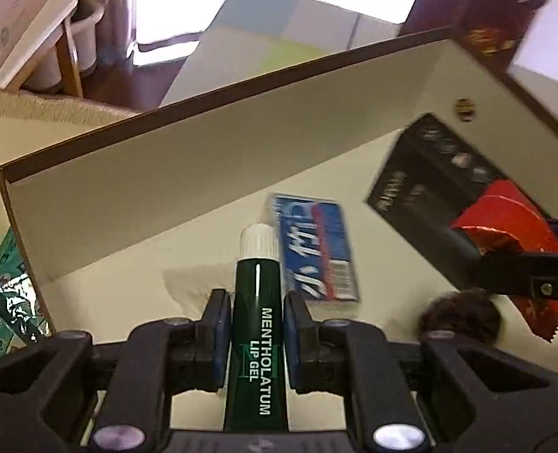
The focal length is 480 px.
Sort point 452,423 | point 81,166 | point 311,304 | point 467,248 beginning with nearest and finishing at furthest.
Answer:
point 452,423
point 81,166
point 311,304
point 467,248

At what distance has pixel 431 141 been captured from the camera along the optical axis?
1.038 ft

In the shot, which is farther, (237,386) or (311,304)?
(311,304)

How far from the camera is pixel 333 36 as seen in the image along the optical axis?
51.0cm

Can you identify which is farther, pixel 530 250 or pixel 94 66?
pixel 94 66

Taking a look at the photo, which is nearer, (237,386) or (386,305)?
(237,386)

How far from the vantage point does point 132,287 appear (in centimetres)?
30.5

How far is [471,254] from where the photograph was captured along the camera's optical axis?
12.56 inches

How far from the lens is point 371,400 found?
74mm

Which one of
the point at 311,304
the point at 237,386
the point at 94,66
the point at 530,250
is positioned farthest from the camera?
the point at 94,66

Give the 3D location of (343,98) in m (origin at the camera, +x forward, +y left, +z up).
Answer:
(0.330, -0.046, 0.090)

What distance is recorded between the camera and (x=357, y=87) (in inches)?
13.01

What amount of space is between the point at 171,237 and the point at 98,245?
5.4 centimetres

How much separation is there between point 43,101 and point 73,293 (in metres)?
0.596

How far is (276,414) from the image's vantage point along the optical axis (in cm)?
11.9

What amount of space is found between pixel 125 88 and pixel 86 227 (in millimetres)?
1334

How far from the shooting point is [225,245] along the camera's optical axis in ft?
1.099

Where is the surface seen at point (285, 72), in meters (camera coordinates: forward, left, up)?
(0.272, -0.004, 0.091)

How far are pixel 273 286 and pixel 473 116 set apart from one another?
29.1 centimetres

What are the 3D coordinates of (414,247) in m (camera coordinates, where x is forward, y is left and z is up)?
(0.360, -0.105, -0.017)

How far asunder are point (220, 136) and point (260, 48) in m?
0.234

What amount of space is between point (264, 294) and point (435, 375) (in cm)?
6.9

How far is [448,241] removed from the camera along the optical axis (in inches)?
13.02
